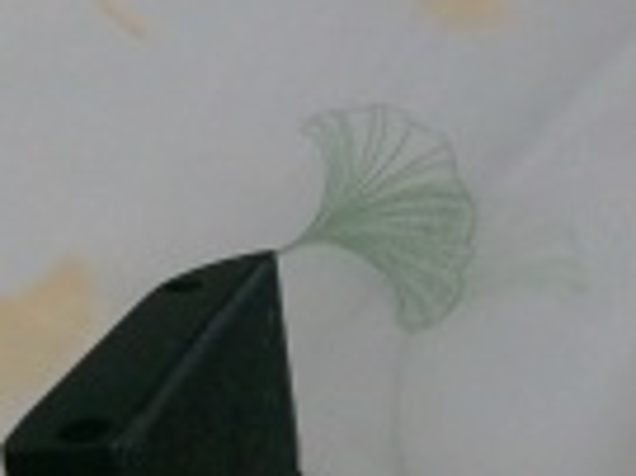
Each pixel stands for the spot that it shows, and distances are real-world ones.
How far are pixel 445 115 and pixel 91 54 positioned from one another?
8.4 centimetres

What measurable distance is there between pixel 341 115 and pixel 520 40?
0.042m

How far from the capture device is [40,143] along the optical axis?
0.760 ft

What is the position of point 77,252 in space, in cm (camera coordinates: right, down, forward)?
(-4.4, 0.3, 20.9)

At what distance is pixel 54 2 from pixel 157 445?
0.664 feet

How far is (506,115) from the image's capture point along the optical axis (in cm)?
20.8

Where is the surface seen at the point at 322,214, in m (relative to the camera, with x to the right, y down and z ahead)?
(0.002, -0.004, 0.201)

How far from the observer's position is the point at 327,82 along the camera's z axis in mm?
225

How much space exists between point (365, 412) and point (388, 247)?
0.113 ft

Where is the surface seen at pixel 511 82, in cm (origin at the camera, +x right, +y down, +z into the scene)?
(4.1, -3.2, 21.4)

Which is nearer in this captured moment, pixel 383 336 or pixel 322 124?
pixel 383 336

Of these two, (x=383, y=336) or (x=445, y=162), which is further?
(x=445, y=162)

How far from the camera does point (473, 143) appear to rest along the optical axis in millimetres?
205

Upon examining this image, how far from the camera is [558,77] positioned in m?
0.213

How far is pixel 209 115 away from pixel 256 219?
32 mm

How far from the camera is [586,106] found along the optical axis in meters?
0.206

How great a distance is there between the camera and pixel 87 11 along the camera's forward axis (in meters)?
0.257

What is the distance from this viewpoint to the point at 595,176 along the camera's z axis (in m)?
0.193

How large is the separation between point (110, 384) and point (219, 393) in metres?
0.010

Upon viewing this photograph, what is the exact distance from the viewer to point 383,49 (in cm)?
22.8
